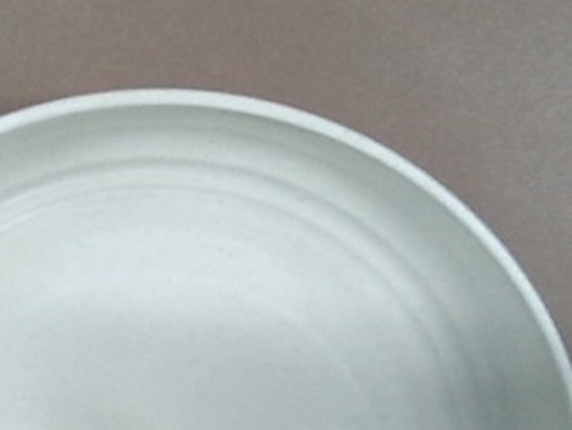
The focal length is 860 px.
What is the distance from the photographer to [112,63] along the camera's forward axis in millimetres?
199

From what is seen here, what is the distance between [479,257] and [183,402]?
7.5 centimetres

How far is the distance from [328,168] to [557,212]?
0.065 metres

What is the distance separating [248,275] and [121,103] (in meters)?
0.052

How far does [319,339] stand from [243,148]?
51 millimetres

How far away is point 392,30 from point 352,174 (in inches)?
1.56

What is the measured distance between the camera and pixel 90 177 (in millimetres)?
190

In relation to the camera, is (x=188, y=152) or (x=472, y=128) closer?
(x=188, y=152)

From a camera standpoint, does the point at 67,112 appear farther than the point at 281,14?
No

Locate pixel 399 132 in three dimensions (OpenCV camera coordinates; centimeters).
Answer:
(2.6, -1.9, 21.5)

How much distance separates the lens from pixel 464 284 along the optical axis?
202mm

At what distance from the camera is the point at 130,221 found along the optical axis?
19.6 cm

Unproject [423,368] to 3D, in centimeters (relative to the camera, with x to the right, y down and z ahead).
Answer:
(3.3, 3.7, 21.3)

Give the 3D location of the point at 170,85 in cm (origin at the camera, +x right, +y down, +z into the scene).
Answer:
(-2.7, -3.0, 20.2)

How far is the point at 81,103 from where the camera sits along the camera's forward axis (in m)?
0.174

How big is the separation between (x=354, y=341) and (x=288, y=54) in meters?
0.069

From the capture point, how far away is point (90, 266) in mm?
196

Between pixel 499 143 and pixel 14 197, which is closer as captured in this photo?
pixel 14 197

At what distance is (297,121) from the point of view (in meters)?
0.185

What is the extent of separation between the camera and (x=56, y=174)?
7.38 inches

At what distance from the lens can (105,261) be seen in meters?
0.197
